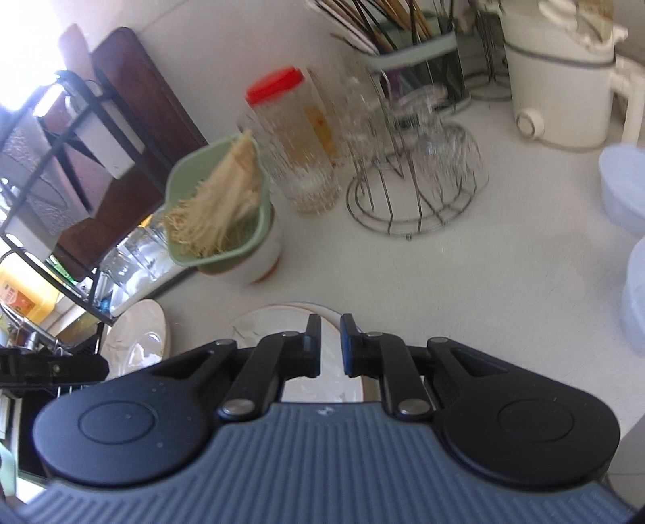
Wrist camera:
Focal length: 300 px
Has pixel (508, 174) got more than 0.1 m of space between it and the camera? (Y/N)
Y.

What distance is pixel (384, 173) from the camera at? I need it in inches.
Roughly 15.7 in.

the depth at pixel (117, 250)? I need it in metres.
Roughly 0.441 m.

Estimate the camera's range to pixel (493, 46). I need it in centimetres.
Roughly 41.7 cm.

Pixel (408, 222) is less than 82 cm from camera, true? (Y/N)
Y.

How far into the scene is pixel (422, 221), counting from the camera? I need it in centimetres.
Roughly 32.5 cm.

